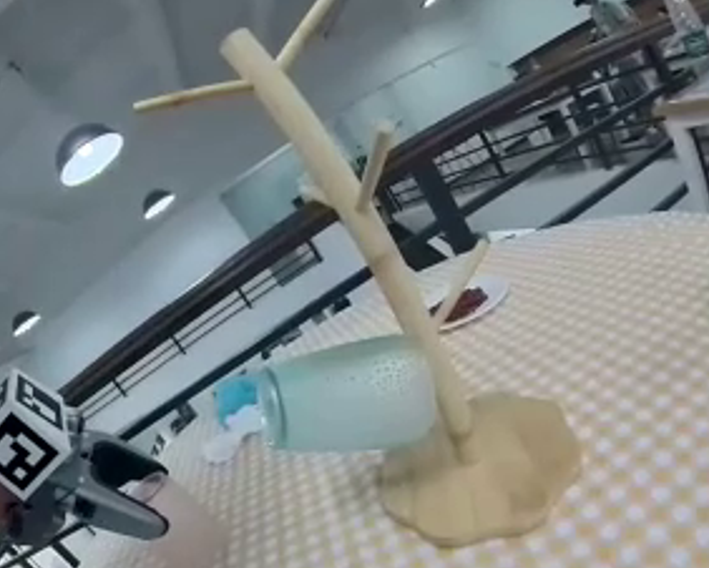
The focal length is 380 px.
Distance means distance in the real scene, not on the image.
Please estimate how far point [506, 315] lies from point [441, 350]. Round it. 28 centimeters
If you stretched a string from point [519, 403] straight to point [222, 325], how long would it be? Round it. 632 centimeters
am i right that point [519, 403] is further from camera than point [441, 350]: Yes
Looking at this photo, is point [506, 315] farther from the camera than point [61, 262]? No
